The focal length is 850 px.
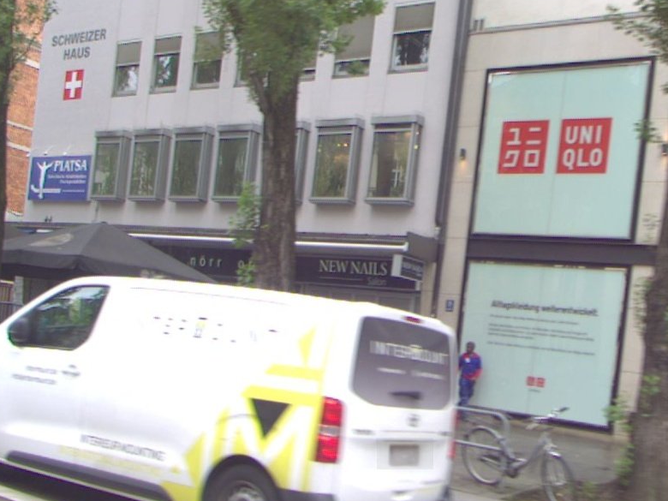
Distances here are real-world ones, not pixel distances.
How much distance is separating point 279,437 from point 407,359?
1080 millimetres

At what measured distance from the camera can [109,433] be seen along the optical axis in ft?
21.4

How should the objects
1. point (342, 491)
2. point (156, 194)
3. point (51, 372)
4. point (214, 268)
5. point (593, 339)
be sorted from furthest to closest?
1. point (156, 194)
2. point (214, 268)
3. point (593, 339)
4. point (51, 372)
5. point (342, 491)

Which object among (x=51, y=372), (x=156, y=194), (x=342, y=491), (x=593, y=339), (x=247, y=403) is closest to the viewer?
(x=342, y=491)

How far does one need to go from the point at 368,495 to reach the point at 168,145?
20887 mm

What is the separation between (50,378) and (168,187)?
1858 cm

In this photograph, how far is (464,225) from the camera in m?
19.1

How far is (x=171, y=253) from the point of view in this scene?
79.2 ft

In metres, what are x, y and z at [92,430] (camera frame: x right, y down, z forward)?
(-1.87, 1.35, 6.67)

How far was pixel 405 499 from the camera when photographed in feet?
19.6

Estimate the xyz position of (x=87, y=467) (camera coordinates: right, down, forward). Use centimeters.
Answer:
(-189, 161, 658)

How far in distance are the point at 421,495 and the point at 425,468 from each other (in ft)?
0.64

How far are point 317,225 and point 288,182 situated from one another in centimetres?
875

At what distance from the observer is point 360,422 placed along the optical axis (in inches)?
219

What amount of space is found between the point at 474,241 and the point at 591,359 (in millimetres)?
3798

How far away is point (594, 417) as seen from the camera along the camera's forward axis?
651 inches

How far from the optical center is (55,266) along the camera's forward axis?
17282mm

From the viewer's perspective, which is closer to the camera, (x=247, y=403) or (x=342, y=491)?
(x=342, y=491)

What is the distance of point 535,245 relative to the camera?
17999mm

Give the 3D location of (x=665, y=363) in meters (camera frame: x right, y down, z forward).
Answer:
(3.73, 1.20, 9.16)

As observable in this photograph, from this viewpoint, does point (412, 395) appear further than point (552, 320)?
No

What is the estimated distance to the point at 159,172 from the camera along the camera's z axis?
2507cm

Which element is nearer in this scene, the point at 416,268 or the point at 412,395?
the point at 412,395
